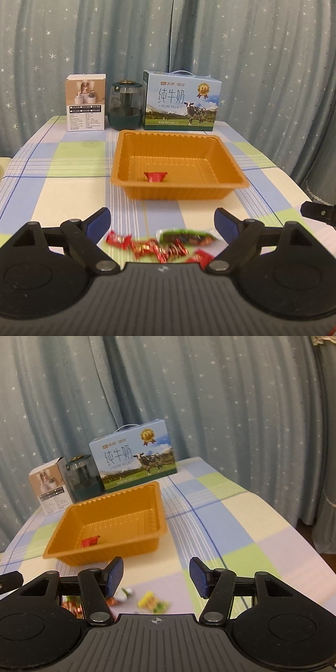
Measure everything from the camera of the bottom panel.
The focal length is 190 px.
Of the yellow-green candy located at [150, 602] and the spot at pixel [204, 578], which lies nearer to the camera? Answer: spot at pixel [204, 578]
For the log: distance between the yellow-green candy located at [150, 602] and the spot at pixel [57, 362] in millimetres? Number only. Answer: 1007
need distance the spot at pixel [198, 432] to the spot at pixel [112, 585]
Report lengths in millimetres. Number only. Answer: 879
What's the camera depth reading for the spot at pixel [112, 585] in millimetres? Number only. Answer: 94
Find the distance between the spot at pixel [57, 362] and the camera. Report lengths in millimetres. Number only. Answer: 609
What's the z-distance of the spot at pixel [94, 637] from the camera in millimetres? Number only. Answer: 43
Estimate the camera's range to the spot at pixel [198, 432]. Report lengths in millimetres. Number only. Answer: 866
